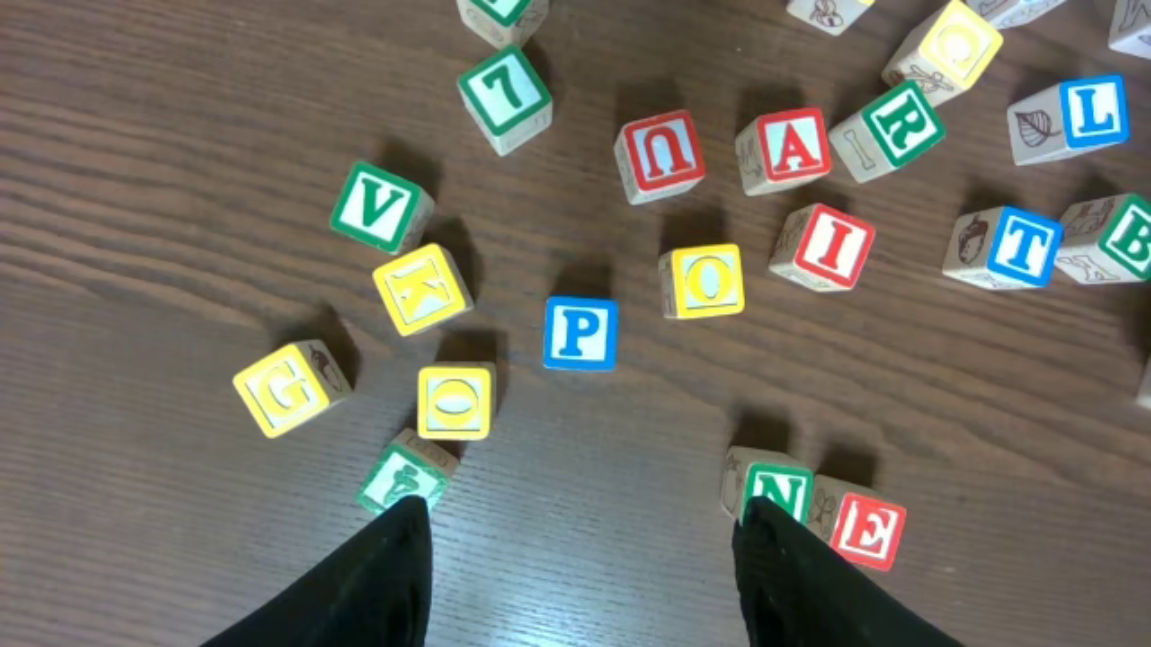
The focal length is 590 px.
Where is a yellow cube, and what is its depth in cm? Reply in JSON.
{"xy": [294, 383], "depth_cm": 23.9}
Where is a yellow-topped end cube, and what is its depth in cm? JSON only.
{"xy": [457, 385], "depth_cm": 24.3}
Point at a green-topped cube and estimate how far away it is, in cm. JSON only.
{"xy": [506, 92], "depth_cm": 24.1}
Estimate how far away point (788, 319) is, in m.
0.282
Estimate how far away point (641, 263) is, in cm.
27.7
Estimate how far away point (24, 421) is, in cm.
26.1
